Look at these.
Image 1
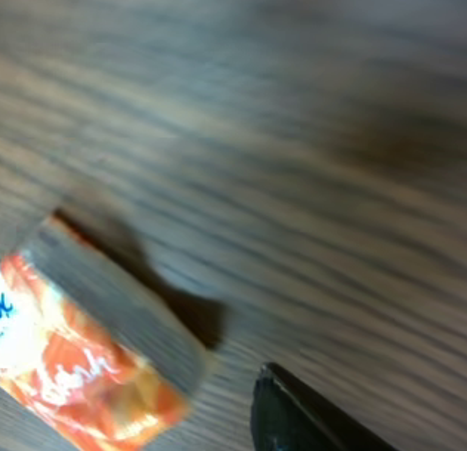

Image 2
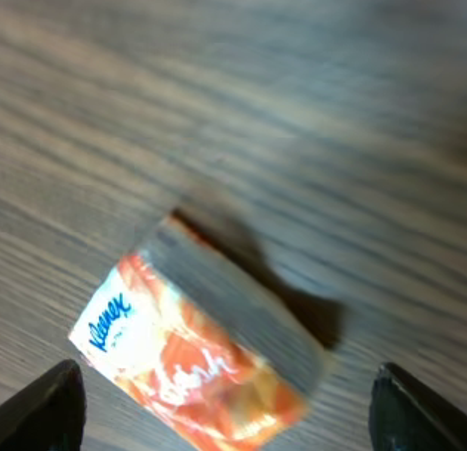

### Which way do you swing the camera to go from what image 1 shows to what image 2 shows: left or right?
left

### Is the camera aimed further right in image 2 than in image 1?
no

